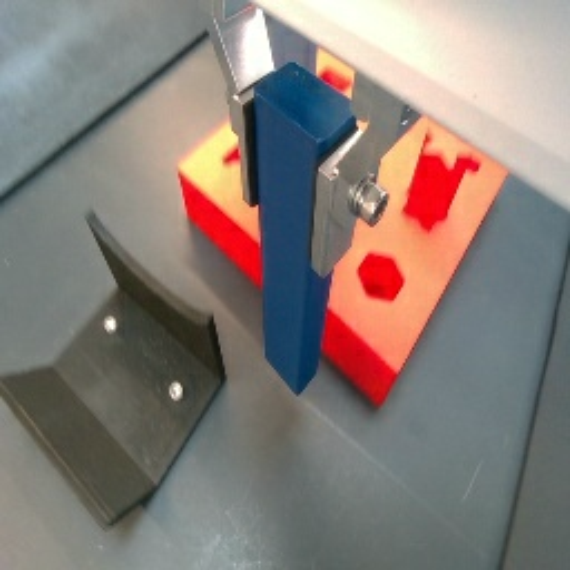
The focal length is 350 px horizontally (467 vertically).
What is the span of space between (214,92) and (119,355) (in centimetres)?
28.6

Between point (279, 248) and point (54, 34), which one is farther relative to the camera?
point (54, 34)

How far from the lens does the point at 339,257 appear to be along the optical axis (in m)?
0.143

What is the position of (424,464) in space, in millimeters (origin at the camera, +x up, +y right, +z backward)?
(-98, 106, -251)

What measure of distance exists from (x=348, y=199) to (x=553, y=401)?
0.246m

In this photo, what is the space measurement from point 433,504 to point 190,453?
0.174 m

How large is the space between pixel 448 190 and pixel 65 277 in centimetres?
33.5

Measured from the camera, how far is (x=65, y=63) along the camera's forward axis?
39.6 cm

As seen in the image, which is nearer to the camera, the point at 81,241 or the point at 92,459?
the point at 92,459

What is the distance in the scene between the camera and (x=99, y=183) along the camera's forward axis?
1.224 feet

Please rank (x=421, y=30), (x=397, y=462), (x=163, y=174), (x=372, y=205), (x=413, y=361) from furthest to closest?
1. (x=163, y=174)
2. (x=413, y=361)
3. (x=397, y=462)
4. (x=372, y=205)
5. (x=421, y=30)

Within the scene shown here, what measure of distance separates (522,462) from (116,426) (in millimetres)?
298

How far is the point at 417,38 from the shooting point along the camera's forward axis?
0.217ft

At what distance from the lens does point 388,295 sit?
0.287m

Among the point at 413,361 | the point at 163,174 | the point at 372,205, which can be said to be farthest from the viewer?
the point at 163,174

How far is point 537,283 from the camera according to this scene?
32.0 centimetres

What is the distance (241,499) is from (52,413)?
0.457 ft

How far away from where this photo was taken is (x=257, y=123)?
0.129 metres

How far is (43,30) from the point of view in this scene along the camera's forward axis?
386 mm

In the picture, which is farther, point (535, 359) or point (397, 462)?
point (535, 359)

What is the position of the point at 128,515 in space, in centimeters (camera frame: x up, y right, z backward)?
(-11.8, -10.3, -23.6)

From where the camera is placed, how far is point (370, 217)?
0.365 feet

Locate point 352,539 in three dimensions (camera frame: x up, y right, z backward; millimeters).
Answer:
(-128, 50, -230)
